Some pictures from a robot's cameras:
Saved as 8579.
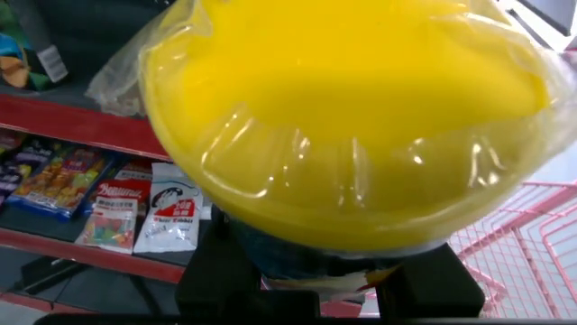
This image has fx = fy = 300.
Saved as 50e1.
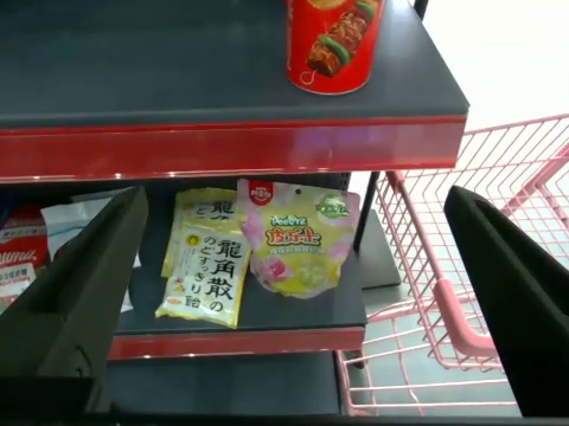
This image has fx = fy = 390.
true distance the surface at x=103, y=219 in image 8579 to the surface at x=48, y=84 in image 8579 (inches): 16.5
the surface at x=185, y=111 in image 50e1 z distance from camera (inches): 10.8
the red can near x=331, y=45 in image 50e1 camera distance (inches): 10.2
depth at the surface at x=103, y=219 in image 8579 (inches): 26.2
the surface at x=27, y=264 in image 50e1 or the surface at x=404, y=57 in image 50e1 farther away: surface at x=27, y=264 in image 50e1
